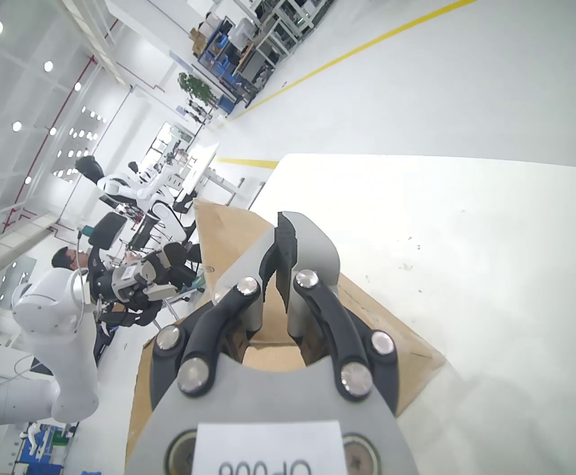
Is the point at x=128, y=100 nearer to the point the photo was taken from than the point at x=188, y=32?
No.
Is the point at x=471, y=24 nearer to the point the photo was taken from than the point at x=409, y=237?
No.
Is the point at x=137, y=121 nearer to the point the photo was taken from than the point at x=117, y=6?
No.
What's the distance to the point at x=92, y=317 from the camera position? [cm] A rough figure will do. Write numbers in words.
Thirty-seven centimetres.
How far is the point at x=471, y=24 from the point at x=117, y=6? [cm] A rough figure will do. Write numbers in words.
Six hundred seventeen centimetres.
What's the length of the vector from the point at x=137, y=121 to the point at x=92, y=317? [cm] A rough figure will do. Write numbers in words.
Seven hundred thirty centimetres.
